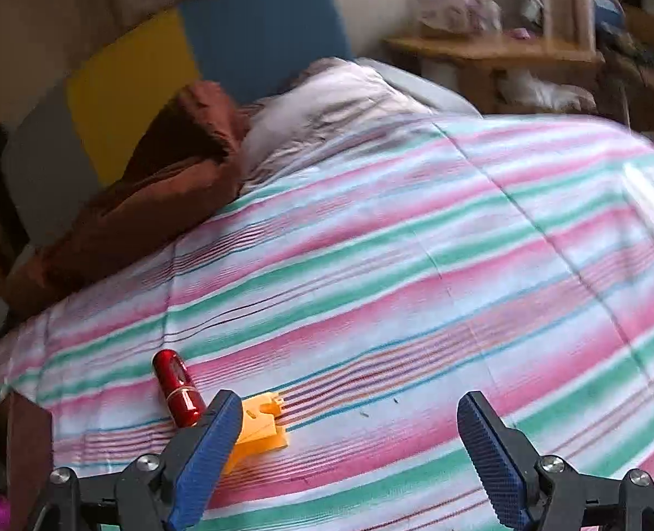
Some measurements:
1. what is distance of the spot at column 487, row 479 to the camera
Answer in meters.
0.075
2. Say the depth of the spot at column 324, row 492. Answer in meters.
0.151
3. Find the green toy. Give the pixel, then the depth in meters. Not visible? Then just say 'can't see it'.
can't see it
